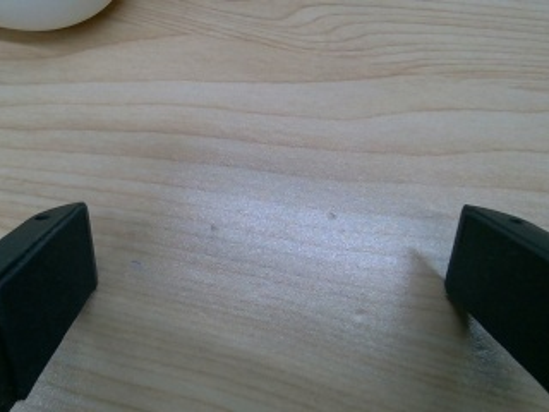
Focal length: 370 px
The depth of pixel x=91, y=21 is 5.2 inches.
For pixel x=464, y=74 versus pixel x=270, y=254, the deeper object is pixel x=464, y=74.
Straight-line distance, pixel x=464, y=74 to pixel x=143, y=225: 4.7 inches.
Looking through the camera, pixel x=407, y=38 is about 5.5 inches away.
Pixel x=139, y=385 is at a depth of 3.3 inches.
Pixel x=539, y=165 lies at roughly 4.8 inches from the camera.
